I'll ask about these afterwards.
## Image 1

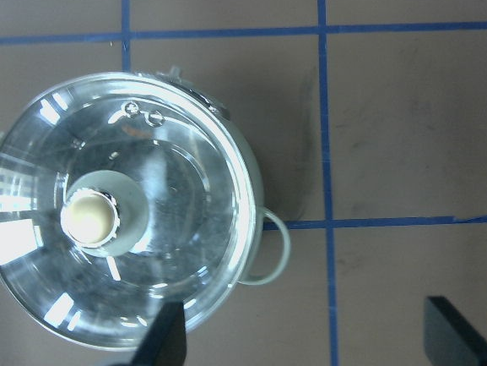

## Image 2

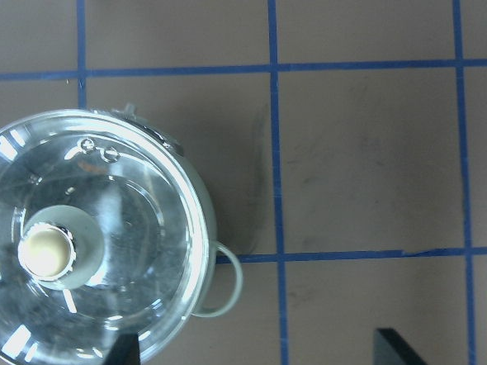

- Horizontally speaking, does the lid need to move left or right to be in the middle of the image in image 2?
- Right
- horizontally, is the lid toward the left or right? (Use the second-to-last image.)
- Left
